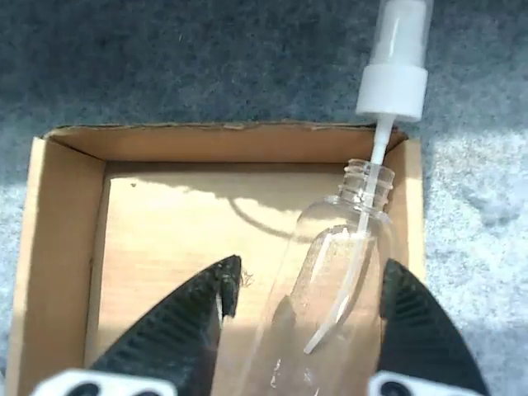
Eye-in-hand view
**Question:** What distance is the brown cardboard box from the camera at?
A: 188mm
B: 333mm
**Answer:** A

